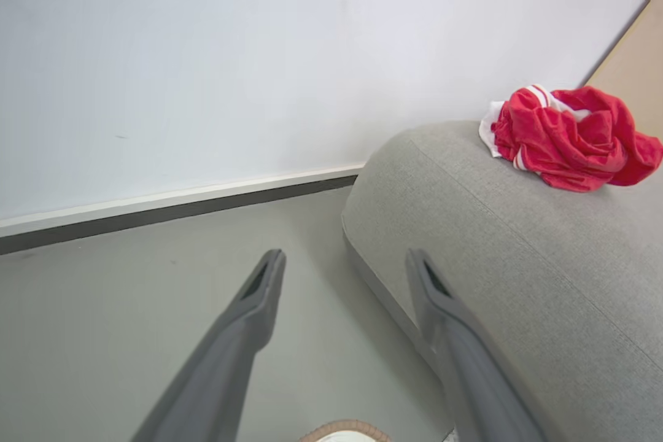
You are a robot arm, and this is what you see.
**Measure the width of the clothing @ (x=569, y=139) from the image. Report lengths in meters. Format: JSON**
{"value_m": 0.133}

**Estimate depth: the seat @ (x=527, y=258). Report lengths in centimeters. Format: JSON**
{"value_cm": 36.3}

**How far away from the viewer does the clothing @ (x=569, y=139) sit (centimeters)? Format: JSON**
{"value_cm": 40.0}

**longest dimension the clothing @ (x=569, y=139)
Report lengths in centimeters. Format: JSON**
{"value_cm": 21.8}

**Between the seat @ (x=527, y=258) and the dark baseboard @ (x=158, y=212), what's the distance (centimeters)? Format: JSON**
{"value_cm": 64.3}

